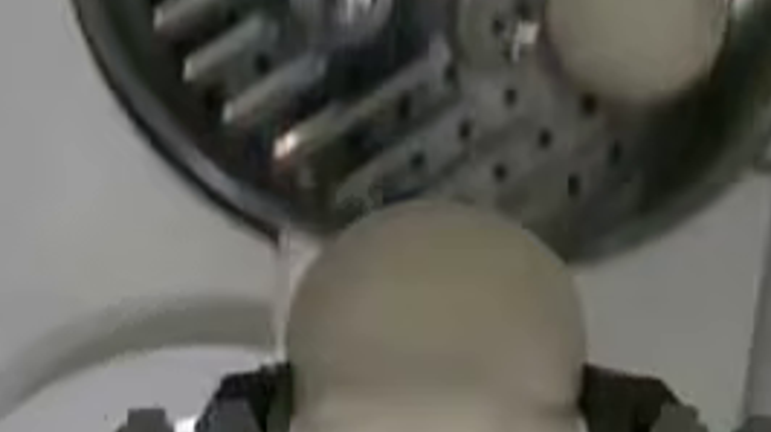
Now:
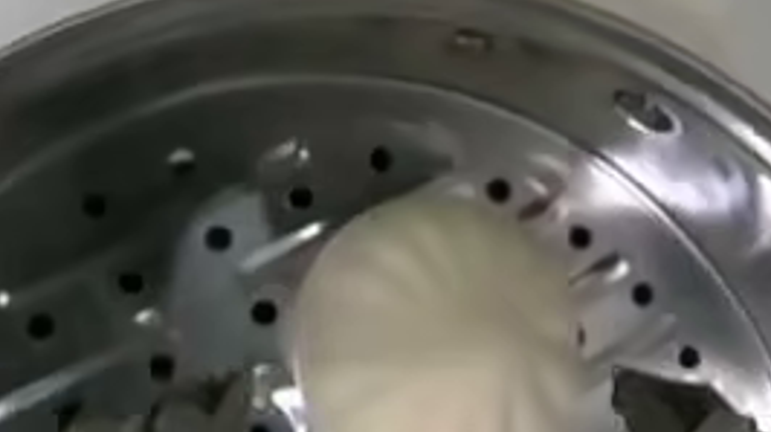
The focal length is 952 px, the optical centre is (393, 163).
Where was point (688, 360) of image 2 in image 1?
out of view
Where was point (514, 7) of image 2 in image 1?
out of view
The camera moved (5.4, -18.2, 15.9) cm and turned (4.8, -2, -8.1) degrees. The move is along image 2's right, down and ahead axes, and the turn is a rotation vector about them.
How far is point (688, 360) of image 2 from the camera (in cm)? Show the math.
In image 1: out of view, so can't triangulate
Depth ~ 27.5 cm
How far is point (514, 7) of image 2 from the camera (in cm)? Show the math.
In image 1: out of view, so can't triangulate
Depth ~ 20.4 cm
